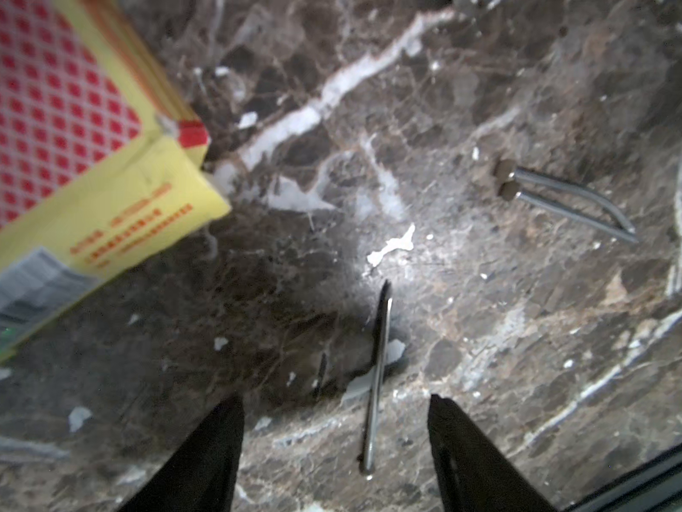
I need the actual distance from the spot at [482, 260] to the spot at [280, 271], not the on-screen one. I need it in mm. ~72 mm.
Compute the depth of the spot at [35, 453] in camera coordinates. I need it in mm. ~85 mm.
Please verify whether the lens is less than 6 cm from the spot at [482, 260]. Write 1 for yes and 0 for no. 0
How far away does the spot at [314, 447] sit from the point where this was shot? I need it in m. ~0.111 m.
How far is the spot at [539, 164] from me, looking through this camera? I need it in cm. ~10.0 cm.
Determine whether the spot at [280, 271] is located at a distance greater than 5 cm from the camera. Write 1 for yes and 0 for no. 1
